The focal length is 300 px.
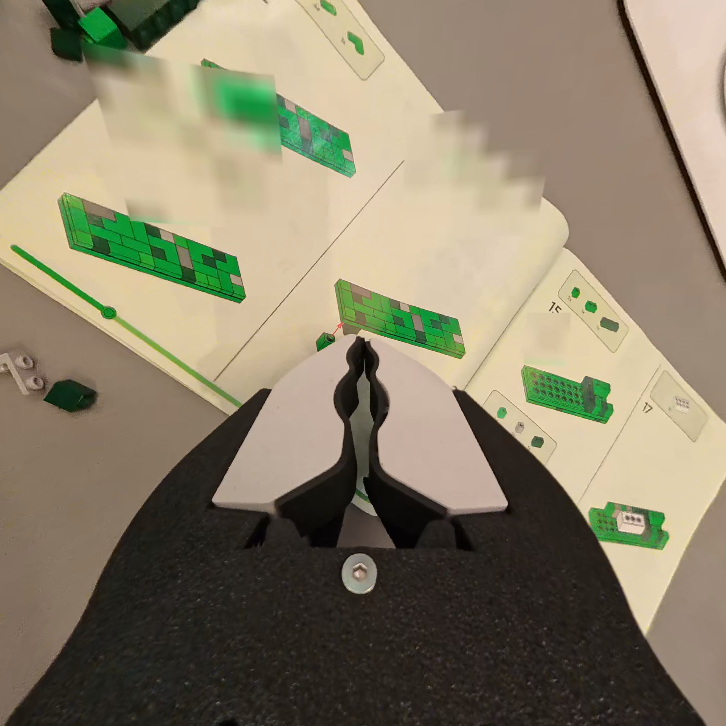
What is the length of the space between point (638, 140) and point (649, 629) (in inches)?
12.19

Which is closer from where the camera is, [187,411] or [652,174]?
[187,411]

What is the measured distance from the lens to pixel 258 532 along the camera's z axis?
5.9cm

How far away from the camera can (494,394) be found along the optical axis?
0.16 m

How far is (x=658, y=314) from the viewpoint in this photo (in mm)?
192

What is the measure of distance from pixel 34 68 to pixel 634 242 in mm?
296

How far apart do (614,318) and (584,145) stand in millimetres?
100

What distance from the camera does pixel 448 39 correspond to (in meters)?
0.15

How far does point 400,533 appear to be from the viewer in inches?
5.88

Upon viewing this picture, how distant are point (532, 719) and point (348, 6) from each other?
0.752ft

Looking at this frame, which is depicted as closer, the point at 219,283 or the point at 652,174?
the point at 219,283

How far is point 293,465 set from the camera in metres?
0.07

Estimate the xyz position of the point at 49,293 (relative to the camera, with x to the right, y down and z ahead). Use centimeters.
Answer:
(-11.8, -2.6, 11.5)

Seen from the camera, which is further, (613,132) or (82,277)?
(613,132)

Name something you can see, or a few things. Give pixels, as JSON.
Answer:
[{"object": "open pale-yellow paper instruction booklet", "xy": [393, 235]}]

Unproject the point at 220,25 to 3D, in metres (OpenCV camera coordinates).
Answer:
(-0.059, -0.139, 0.125)

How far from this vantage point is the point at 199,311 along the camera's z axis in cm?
12.7

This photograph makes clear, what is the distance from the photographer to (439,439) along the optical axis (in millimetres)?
78
